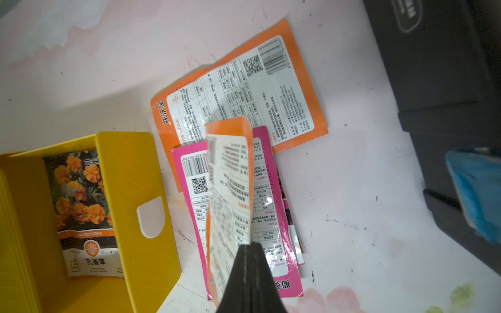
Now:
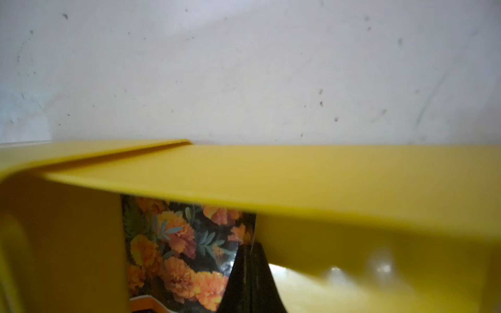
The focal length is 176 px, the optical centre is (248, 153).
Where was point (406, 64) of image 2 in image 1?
[130, 113]
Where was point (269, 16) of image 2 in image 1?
[95, 100]
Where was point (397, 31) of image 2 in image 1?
[126, 105]
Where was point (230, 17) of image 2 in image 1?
[84, 100]
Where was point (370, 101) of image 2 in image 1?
[125, 124]
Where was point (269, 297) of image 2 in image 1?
on the gripper
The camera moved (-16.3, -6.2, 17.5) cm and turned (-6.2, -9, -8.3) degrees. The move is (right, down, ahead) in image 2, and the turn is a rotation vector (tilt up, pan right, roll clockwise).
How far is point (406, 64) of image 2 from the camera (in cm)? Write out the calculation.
In image 1: (130, 113)
Lens distortion: small, but non-square pixels can throw off triangulation
Estimated depth: about 6.4 cm
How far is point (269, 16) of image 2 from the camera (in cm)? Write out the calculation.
In image 1: (95, 100)
Lens distortion: small, but non-square pixels can throw off triangulation
Estimated depth: about 7.9 cm
